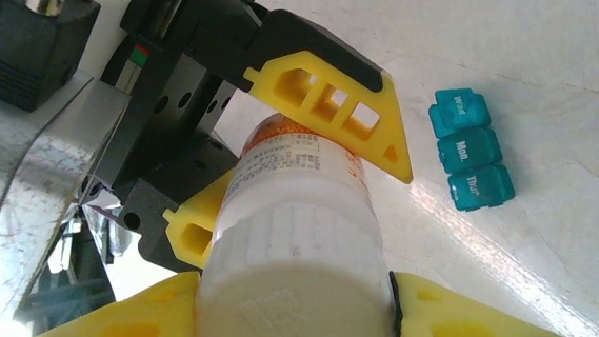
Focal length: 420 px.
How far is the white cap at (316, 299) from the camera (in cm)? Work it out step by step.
Real size ≈ 3.6 cm
Edges: (196, 299), (392, 299)
Apparent size = 392 − 196 = 196 px
Depth = focal length × real size ÷ apparent size = 420 × 3.6 ÷ 196 = 7.7 cm
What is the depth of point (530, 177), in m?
0.298
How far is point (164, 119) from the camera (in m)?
0.134
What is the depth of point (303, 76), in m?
0.128
